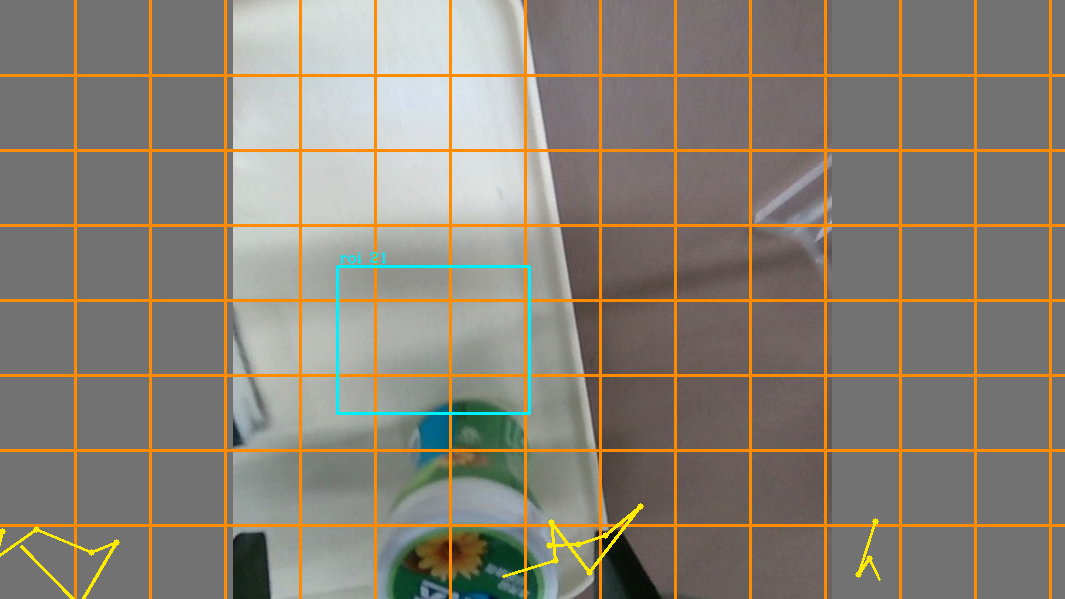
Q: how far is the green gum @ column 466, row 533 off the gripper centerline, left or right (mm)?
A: Right by 9 mm.
